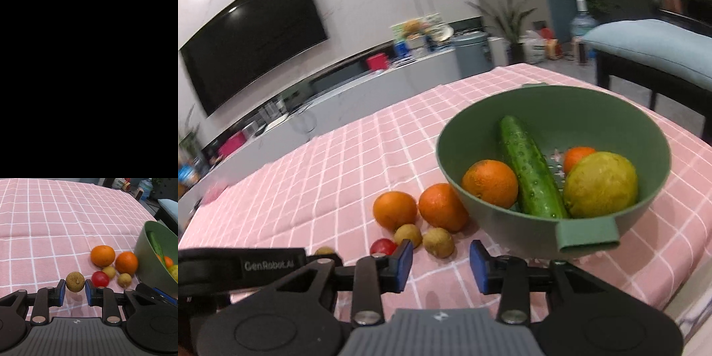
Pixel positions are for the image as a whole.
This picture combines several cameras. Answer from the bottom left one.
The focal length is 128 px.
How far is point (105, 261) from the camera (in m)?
0.210
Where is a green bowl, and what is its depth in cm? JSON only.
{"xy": [142, 247], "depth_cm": 20.6}
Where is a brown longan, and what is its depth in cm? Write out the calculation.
Location: (75, 282)
Opposite edges: (75, 271), (75, 292)
Apparent size = 292 − 271 = 21 px
Physical size ≈ 2.5 cm
Distance = focal length × physical size ÷ apparent size = 128 × 2.5 ÷ 21 = 15.2 cm
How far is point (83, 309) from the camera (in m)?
0.170
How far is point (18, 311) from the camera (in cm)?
6.8
